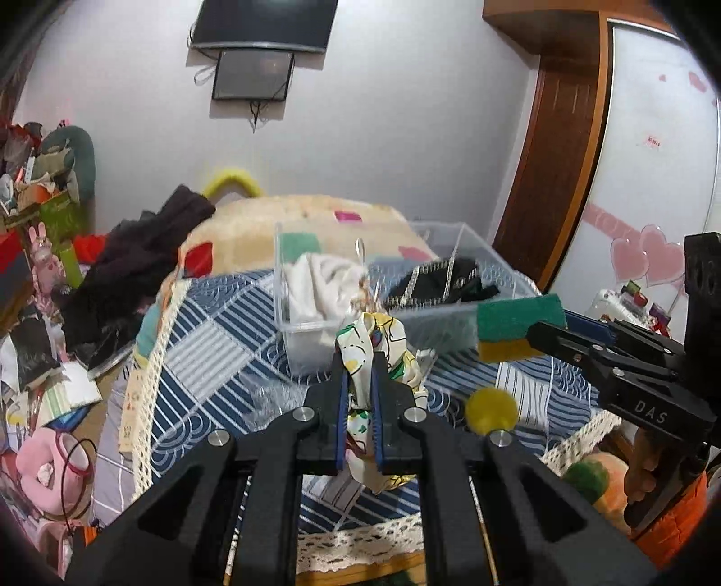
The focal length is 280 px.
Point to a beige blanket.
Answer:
[287,222]

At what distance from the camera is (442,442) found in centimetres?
6.5

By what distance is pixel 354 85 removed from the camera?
127.1cm

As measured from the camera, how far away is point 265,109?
119.1 centimetres

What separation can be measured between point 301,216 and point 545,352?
0.73m

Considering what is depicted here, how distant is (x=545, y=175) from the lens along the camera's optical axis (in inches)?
66.32

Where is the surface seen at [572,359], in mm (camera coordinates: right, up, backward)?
(121, -39, -121)

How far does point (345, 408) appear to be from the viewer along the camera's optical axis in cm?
8.2

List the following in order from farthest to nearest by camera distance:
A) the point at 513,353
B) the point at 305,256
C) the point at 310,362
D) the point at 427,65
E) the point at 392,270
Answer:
the point at 427,65, the point at 392,270, the point at 305,256, the point at 310,362, the point at 513,353

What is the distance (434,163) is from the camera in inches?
69.35

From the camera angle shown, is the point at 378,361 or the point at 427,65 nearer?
the point at 378,361

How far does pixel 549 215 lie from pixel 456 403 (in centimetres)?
213.4

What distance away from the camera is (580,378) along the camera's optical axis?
0.861ft

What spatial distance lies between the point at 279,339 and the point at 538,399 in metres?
0.28

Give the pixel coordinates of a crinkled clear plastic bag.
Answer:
(274, 401)

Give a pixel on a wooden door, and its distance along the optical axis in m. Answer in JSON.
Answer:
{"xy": [553, 171], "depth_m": 1.604}

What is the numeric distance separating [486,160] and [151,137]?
232.5cm

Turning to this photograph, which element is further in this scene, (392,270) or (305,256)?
(392,270)

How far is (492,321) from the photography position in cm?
17.4

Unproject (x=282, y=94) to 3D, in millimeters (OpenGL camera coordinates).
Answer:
(-403, 1007, -1124)
